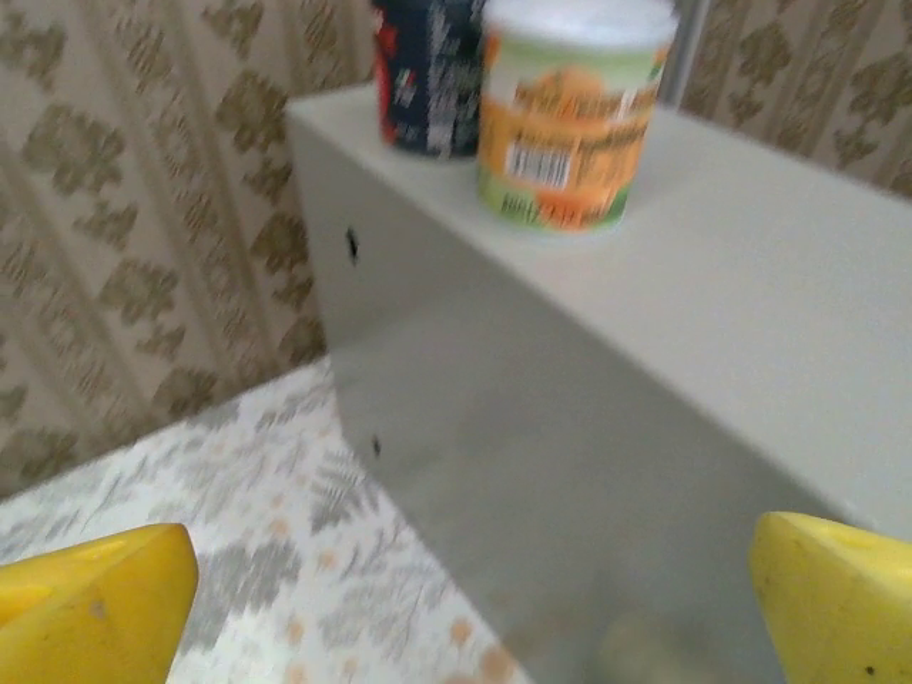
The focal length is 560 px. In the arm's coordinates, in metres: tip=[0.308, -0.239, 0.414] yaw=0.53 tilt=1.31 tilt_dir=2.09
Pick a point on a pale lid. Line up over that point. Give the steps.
Pale lid: at (596, 24)
Going straight down, the gripper lands at: (463, 654)
Offset right in the image ≈ 0.045 m
Offset up in the image ≈ 0.174 m
Image right, in the arm's axes = (cos(yaw), sin(yaw)) = (cos(0.53), sin(0.53)) = (0.863, 0.506)
Image up, in the arm's axes = (-sin(yaw), cos(yaw)) = (-0.506, 0.863)
Move = offset right × image right + offset up × image up = 0.045 × (0.863, 0.506) + 0.174 × (-0.506, 0.863) = (-0.049, 0.173) m
New position = tip + move = (0.308, -0.239) + (-0.049, 0.173) = (0.259, -0.066) m
Length of the move = √((-0.049)² + 0.173²) = 0.180 m
Lined up before the move (within 0.02 m)? 0.180 ≥ 0.02, so no
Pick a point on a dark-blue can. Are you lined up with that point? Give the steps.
Dark-blue can: at (429, 57)
Going straight down, the gripper lands at: (463, 654)
Offset right in the image ≈ -0.018 m
Offset up in the image ≈ 0.239 m
Image right, in the arm's axes = (cos(yaw), sin(yaw)) = (cos(0.53), sin(0.53)) = (0.863, 0.506)
Image up, in the arm's axes = (-sin(yaw), cos(yaw)) = (-0.506, 0.863)
Move = offset right × image right + offset up × image up = -0.018 × (0.863, 0.506) + 0.239 × (-0.506, 0.863) = (-0.136, 0.197) m
New position = tip + move = (0.308, -0.239) + (-0.136, 0.197) = (0.172, -0.042) m
Length of the move = √((-0.136)² + 0.197²) = 0.239 m
Lined up (within 0.02 m)? 0.239 ≥ 0.02, so no
